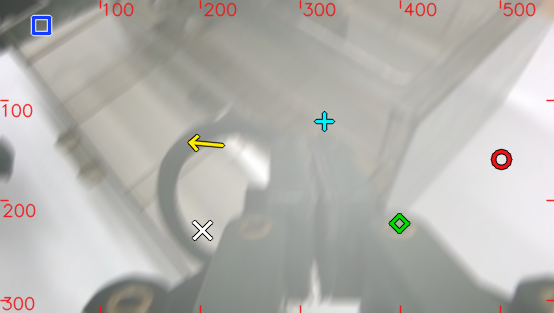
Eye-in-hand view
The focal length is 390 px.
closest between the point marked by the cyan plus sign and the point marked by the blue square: The point marked by the cyan plus sign.
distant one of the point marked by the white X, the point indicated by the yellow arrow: The point marked by the white X.
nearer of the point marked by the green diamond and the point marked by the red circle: The point marked by the green diamond.
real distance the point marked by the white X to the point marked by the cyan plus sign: 10 cm.
